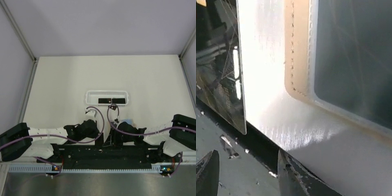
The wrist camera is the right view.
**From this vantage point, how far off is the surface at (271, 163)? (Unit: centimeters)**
I'd estimate 15.0 cm.

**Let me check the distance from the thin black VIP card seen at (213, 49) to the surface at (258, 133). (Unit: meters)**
It's about 0.053 m.

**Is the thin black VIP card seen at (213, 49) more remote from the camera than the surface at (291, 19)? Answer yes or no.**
yes

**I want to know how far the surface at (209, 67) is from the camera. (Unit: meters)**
Maybe 0.148 m.

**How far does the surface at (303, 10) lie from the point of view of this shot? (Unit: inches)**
Its depth is about 3.2 in.

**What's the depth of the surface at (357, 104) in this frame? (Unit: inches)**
It's 3.1 in away.

